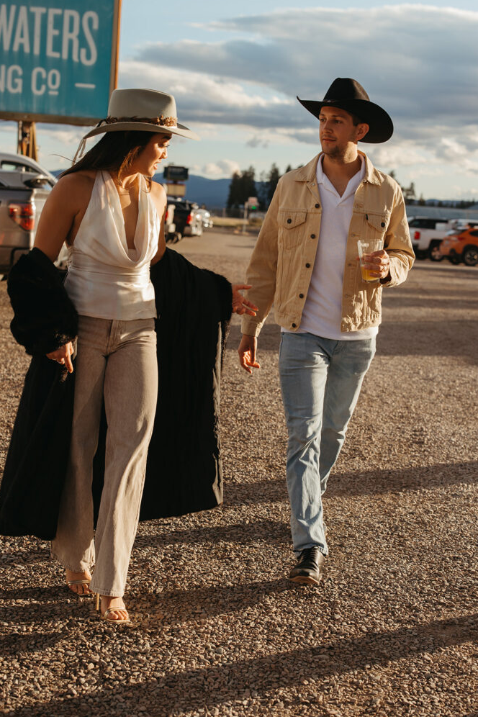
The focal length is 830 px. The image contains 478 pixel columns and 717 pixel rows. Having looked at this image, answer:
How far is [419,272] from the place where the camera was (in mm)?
28057

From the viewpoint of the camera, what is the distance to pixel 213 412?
145 inches

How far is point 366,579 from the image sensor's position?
3.82 meters

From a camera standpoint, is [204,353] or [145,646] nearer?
[145,646]

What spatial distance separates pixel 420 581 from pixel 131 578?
1332 millimetres

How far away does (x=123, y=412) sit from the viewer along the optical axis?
325 centimetres

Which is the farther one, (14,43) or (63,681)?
(14,43)

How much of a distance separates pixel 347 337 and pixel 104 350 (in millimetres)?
1223

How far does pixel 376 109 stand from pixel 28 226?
7210 mm

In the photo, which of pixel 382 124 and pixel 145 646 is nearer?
pixel 145 646

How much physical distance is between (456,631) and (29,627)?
5.61ft

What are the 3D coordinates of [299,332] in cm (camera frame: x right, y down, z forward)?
(28, -12, 387)

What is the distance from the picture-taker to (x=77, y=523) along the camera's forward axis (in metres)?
3.37

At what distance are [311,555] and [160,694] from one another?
1154 millimetres

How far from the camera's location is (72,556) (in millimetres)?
3411

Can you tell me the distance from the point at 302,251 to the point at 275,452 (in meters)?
2.23

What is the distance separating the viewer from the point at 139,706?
2.70 metres

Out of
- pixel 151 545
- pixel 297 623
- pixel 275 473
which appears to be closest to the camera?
pixel 297 623

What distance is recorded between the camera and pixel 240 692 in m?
2.83

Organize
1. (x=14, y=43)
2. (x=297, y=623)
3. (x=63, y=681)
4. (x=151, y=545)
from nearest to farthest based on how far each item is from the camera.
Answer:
1. (x=63, y=681)
2. (x=297, y=623)
3. (x=151, y=545)
4. (x=14, y=43)

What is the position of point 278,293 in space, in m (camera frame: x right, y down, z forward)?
(0.19, -0.31, 4.00)

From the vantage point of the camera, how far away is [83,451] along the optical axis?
130 inches

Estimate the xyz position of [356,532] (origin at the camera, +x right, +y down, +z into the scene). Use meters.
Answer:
(0.62, 0.92, 4.39)
